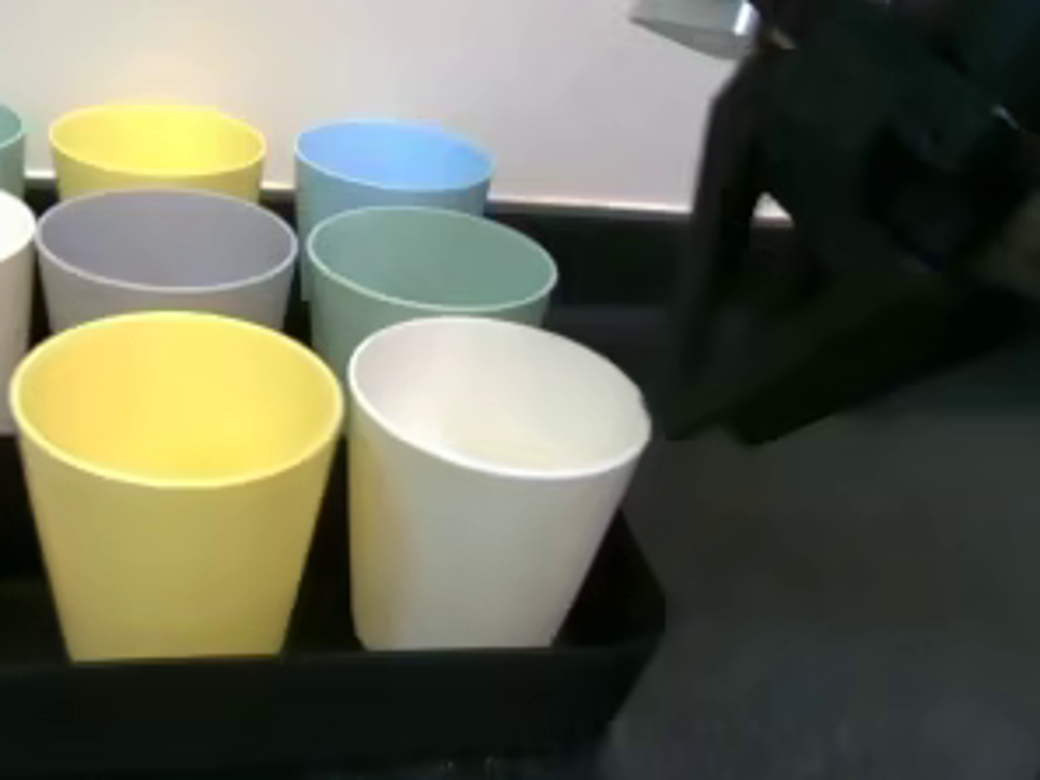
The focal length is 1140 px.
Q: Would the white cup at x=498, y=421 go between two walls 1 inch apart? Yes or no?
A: no
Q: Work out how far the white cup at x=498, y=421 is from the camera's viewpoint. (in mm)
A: 306 millimeters or so.
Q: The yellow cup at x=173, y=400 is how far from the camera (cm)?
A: Maybe 28.7 centimeters.
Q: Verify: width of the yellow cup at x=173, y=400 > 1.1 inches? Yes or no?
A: yes
